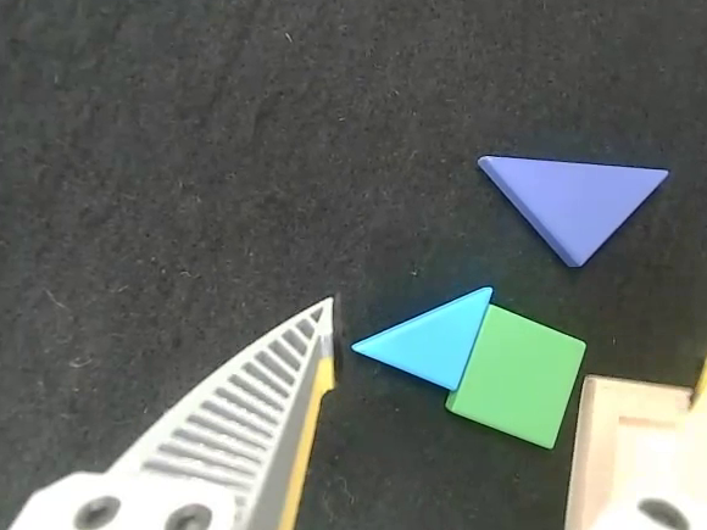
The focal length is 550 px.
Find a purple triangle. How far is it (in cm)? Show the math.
Pixel: (579, 200)
Edge pixels: (565, 264), (573, 162)
Size in pixels = sqrt((573 - 565)**2 + (264 - 162)**2) = 102 px
Real size ~ 3.3 cm
Depth = focal length * real size / size in pixels = 550 * 3.3 / 102 = 17.8 cm
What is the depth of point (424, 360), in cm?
16.5
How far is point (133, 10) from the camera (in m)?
0.168
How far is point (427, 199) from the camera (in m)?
0.178
